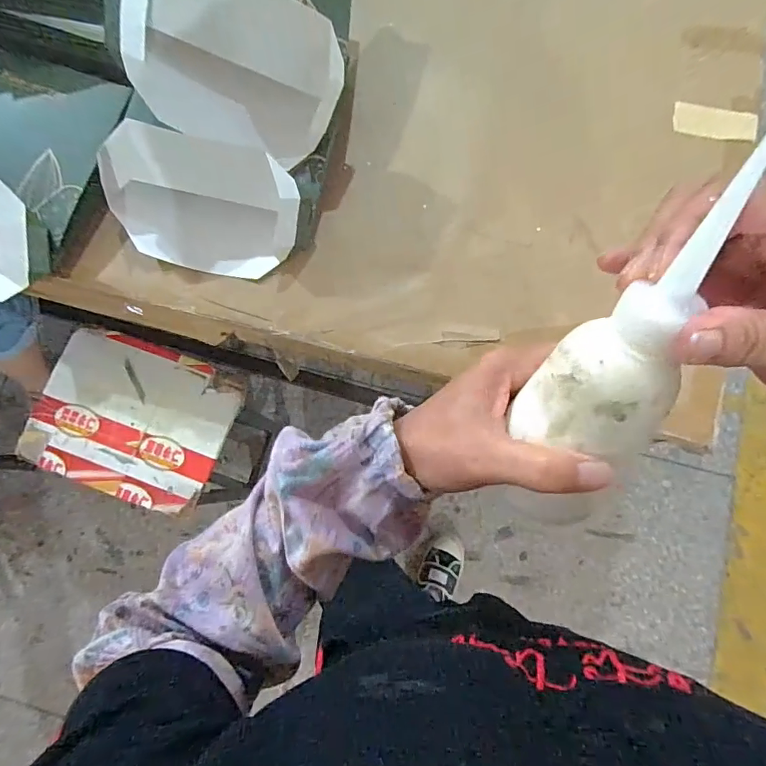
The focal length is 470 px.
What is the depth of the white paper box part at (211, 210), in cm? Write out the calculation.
Edge pixels: (100, 179), (296, 228)
Physical size ≈ 25.3 cm
Size in the image = √((296 − 100)² + (228 − 179)²) = 202 px
Depth = focal length × physical size / size in the image = 470 × 25.3 / 202 = 58.9 cm
